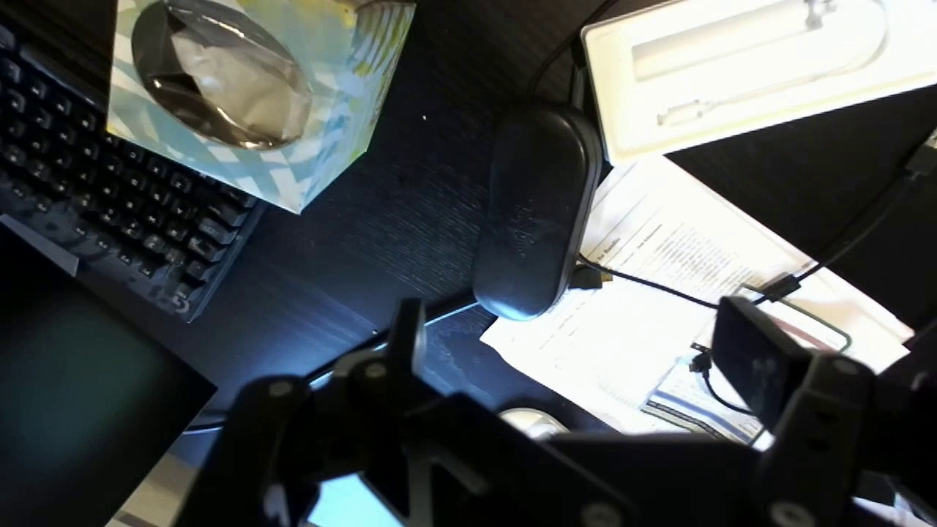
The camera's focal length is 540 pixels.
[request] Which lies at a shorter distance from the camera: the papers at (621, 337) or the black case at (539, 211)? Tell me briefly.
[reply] Looks like the black case.
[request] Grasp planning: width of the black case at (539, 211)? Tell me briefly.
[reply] 72 millimetres or so.
